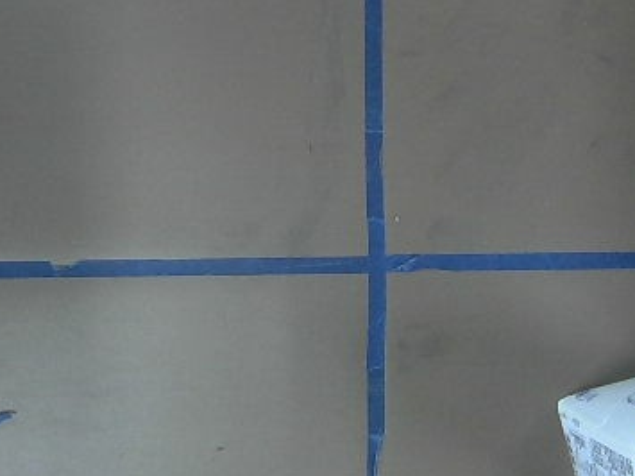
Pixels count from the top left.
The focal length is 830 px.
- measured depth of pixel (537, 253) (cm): 47.9
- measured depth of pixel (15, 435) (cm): 48.7
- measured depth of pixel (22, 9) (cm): 46.7
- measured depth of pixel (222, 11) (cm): 46.7
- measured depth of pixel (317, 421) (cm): 48.7
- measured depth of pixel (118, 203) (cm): 47.6
